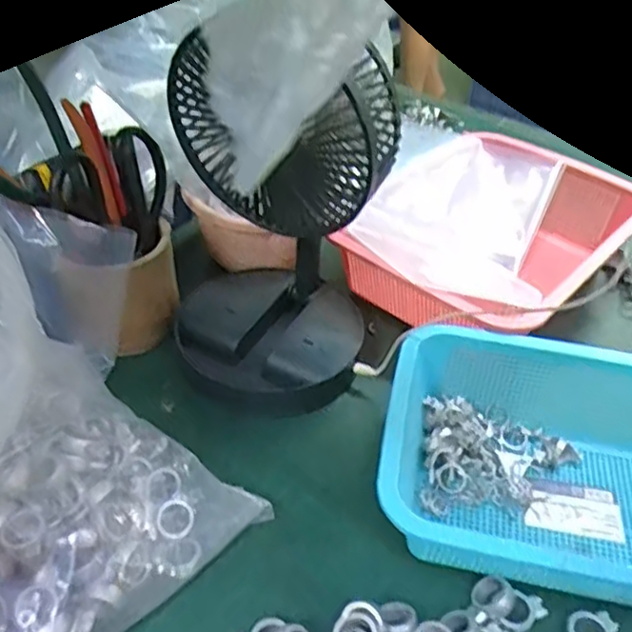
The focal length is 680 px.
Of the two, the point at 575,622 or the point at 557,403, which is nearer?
the point at 575,622

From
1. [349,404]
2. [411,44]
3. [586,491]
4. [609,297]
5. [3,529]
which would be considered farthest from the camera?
[411,44]

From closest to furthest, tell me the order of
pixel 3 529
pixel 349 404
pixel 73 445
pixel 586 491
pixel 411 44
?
pixel 3 529
pixel 73 445
pixel 586 491
pixel 349 404
pixel 411 44

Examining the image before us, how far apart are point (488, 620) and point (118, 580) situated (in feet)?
0.75

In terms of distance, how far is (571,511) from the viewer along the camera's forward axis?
483mm

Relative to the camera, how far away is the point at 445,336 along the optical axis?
0.52 m

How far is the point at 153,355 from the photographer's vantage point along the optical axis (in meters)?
0.56

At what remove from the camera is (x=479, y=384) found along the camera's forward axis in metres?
0.53

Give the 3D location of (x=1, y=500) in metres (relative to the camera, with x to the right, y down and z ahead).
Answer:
(-0.189, 0.111, 0.407)

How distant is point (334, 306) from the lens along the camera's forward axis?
23.31 inches

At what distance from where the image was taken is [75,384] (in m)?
0.47

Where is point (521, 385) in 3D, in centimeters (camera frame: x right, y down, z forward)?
(16.3, 5.5, 53.6)

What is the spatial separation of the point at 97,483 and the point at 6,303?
134 millimetres

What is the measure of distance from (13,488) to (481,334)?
0.35m

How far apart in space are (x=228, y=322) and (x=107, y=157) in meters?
0.16

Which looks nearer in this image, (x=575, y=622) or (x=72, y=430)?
(x=575, y=622)

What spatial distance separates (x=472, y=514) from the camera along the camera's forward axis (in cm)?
47.8

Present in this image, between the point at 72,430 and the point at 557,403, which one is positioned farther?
the point at 557,403

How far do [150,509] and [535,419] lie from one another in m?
0.30

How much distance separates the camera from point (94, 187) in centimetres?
49.8

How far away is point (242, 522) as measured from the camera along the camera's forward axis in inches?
17.97

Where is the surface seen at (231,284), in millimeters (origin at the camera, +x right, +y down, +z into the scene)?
(-75, -29, 605)

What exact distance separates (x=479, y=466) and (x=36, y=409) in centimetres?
31.1
